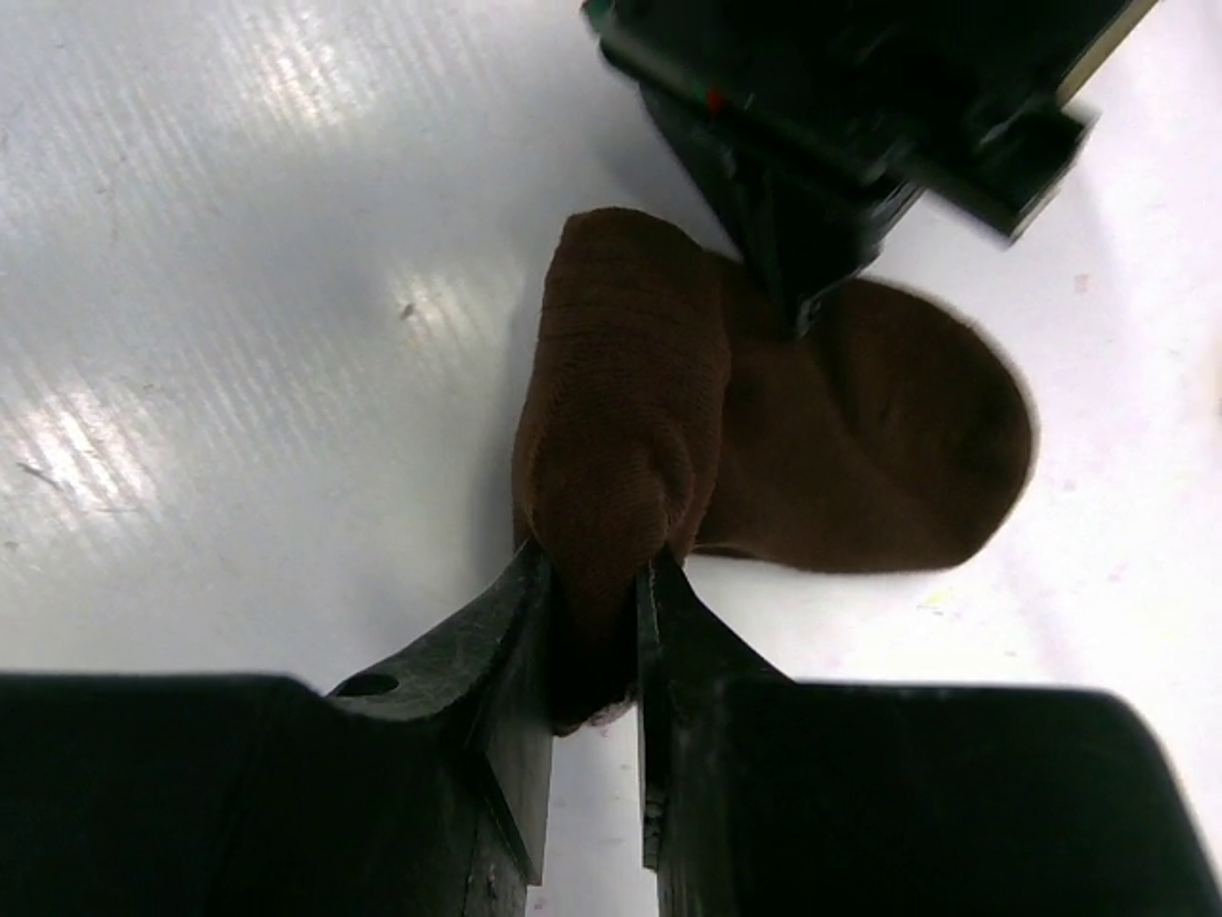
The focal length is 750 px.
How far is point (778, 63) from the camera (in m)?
0.10
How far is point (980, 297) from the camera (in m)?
0.22
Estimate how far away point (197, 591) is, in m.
0.15
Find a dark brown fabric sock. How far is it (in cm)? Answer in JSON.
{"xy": [860, 447], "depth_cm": 19.2}
